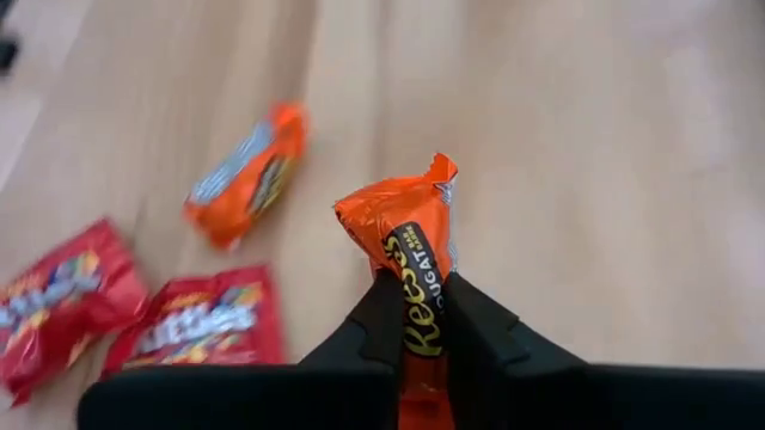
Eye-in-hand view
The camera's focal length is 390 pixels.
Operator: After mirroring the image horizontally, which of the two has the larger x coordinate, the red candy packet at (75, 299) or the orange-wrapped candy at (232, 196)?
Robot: the red candy packet
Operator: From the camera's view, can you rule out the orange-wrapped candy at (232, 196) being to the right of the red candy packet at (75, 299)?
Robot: no
